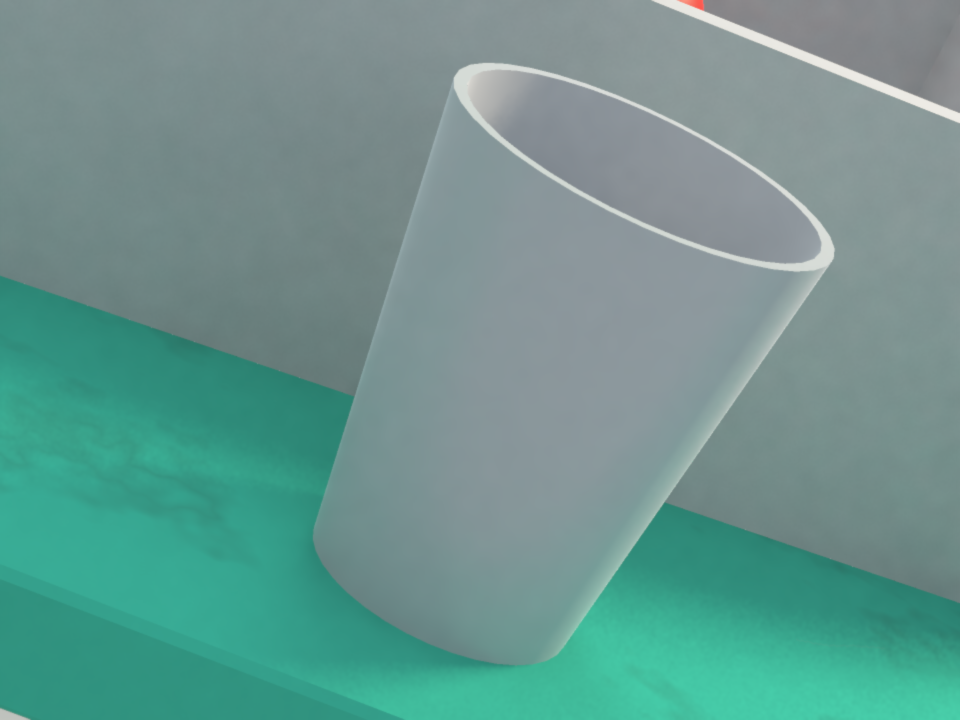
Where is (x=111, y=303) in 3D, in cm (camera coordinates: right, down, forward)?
(-8.9, -1.4, 67.7)

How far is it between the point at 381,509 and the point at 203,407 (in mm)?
79

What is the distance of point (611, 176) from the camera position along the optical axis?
0.628m

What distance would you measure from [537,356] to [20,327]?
0.146 m

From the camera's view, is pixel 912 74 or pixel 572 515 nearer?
pixel 572 515

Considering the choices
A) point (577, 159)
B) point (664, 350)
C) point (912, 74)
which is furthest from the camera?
point (912, 74)

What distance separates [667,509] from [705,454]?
0.017 m

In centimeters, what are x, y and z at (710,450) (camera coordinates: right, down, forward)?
(5.9, 2.3, 71.7)

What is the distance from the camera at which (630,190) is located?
2.063 feet

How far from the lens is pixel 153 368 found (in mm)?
660

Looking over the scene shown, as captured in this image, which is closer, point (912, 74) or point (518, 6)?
point (518, 6)

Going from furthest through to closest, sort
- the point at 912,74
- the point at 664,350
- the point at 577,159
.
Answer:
the point at 912,74 > the point at 577,159 > the point at 664,350

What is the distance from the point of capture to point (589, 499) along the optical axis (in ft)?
1.900

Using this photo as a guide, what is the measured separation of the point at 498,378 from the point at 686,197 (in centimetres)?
8.3

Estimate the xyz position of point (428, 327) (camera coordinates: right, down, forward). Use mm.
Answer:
(-11, -7, 575)

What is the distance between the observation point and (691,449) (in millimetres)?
588

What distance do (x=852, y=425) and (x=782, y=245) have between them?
4.85 inches

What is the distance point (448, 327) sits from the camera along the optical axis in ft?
1.872

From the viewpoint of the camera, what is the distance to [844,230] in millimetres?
695

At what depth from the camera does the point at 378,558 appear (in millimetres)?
592

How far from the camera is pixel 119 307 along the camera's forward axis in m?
0.678

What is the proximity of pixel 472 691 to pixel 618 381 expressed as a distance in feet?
0.242

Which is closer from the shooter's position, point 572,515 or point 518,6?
point 572,515
